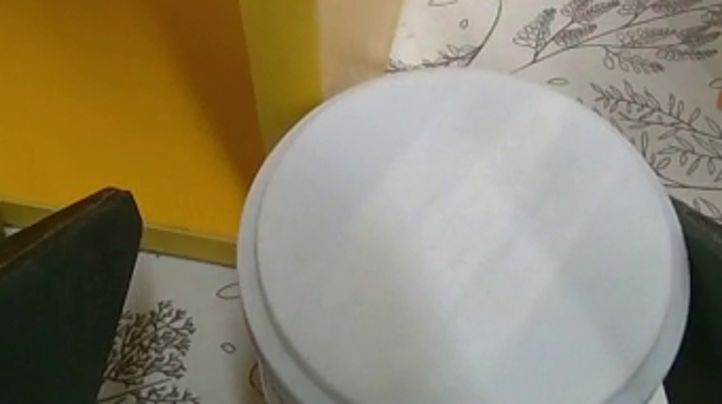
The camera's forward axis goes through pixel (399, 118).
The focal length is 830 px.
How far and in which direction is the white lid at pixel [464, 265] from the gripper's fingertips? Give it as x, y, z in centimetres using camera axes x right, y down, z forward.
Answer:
(1.3, 0.2, -3.7)
